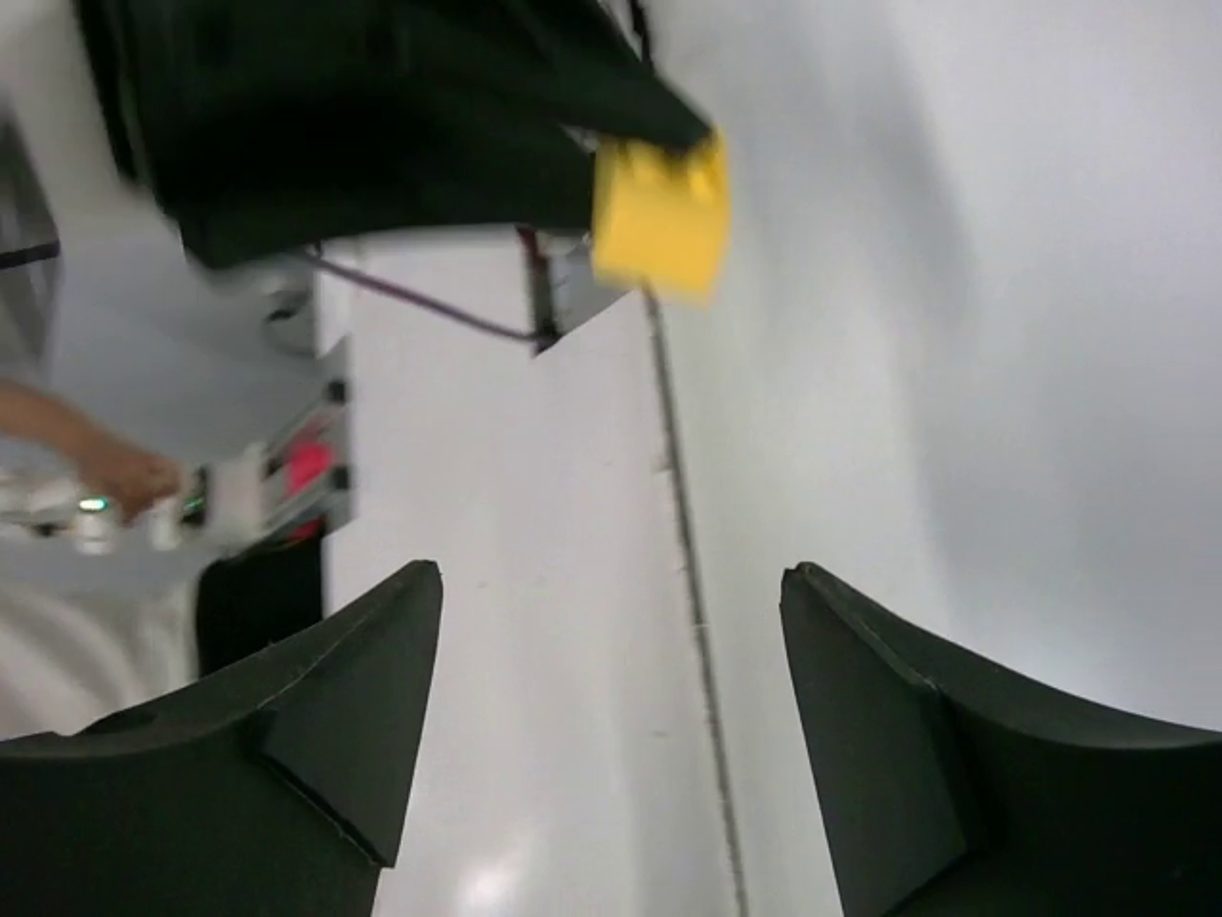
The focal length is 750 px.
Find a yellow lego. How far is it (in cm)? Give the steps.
Pixel: (659, 205)
Edges: (661, 151), (661, 291)
Span in the image = 291 - 151 = 140 px
Physical span ~ 3.4 cm
Depth = focal length * physical span / span in the image = 750 * 3.4 / 140 = 18.2 cm
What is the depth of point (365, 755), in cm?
10.5
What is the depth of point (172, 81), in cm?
14.6
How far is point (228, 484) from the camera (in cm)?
104.6
